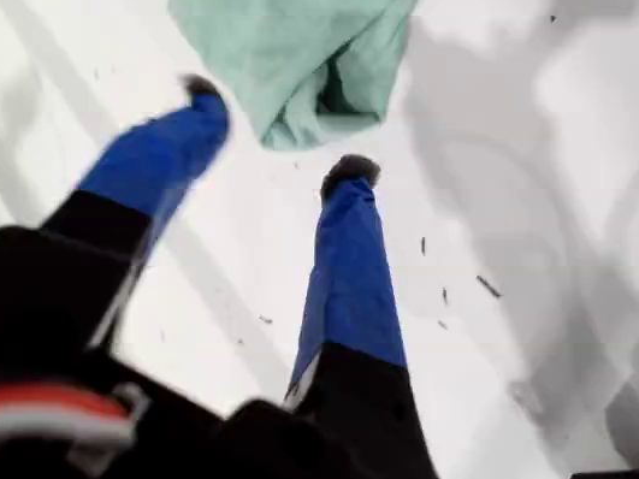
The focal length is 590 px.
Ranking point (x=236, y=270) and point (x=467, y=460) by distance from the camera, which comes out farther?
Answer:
point (x=236, y=270)
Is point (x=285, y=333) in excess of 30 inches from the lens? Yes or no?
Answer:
no
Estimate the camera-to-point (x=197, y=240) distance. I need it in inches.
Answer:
about 17.7 inches
